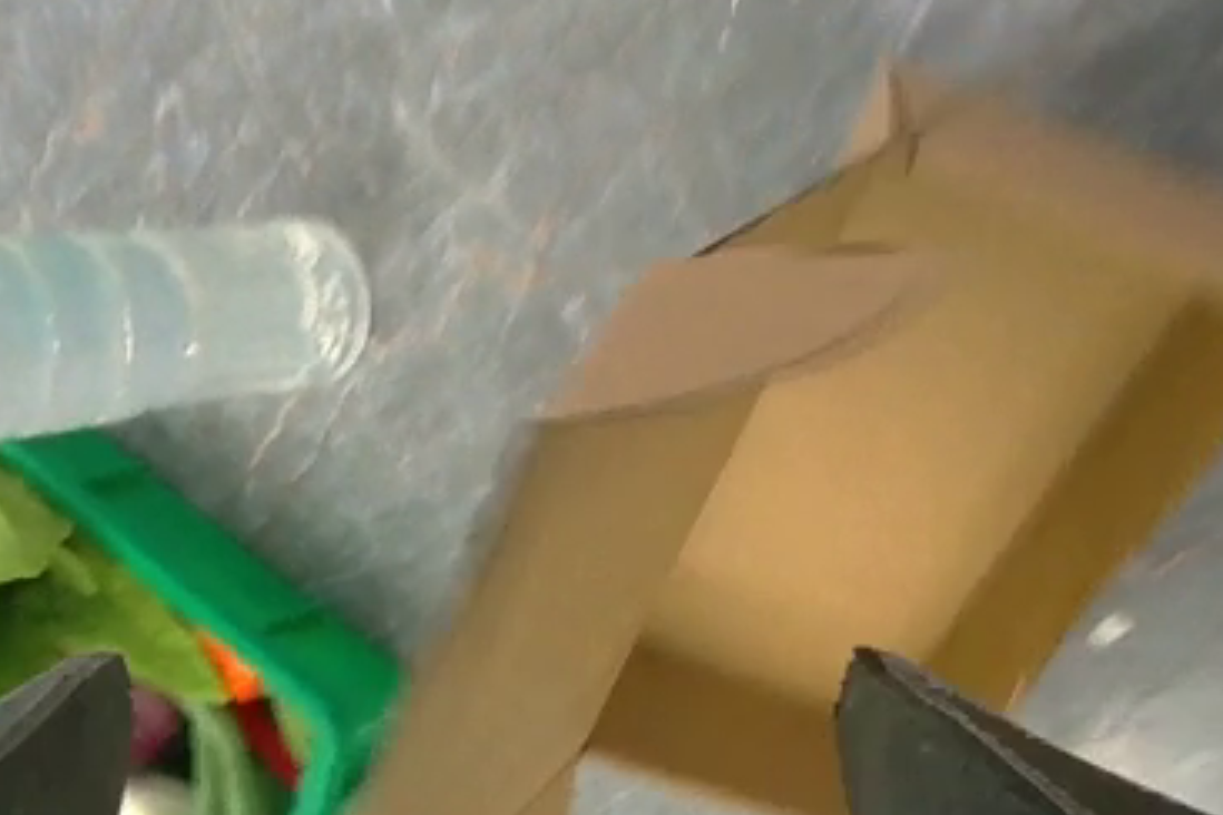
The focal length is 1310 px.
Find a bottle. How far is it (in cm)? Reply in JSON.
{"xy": [5, 339], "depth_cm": 38.0}
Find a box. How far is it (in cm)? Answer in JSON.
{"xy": [893, 422], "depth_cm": 35.5}
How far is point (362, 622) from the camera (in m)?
0.542
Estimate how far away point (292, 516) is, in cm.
55.6
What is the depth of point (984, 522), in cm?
35.9
